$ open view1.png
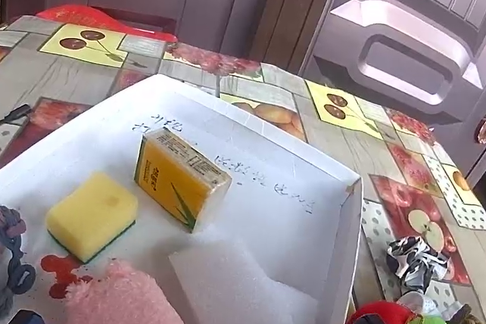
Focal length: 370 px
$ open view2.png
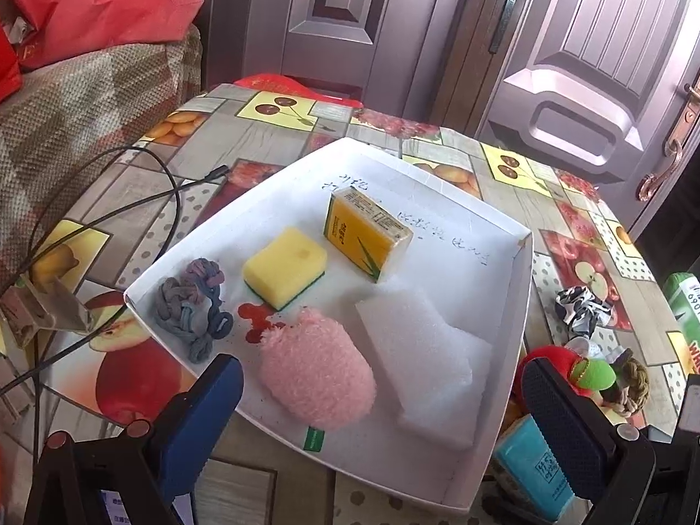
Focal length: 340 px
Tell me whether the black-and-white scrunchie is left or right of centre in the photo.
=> right
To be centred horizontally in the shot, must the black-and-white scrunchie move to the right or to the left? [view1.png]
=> left
